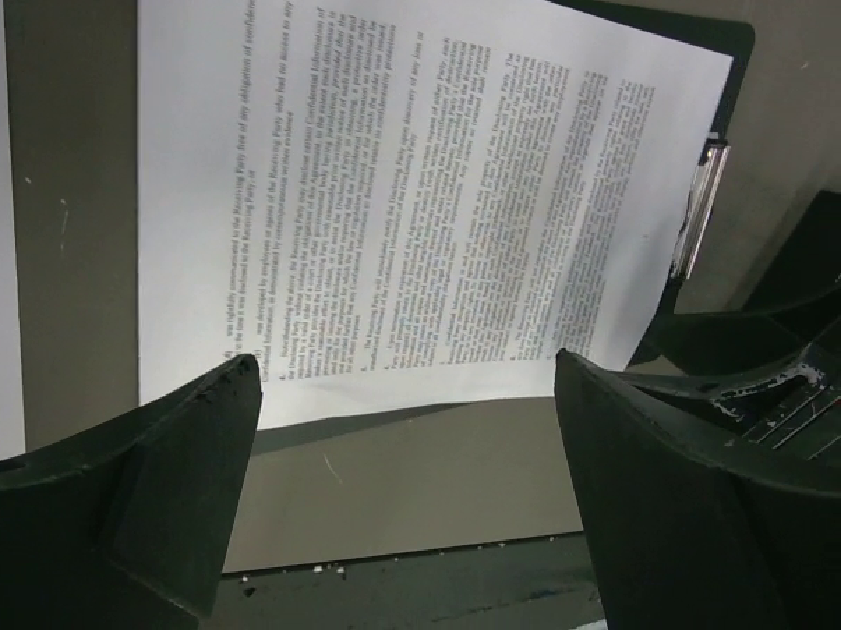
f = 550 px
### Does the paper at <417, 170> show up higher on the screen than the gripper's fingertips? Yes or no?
Yes.

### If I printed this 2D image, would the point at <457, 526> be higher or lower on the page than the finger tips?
The point at <457, 526> is lower in the 2D image.

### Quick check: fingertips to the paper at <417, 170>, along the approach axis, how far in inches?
4.8 in along the approach axis.

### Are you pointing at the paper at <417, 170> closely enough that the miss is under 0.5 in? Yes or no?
no

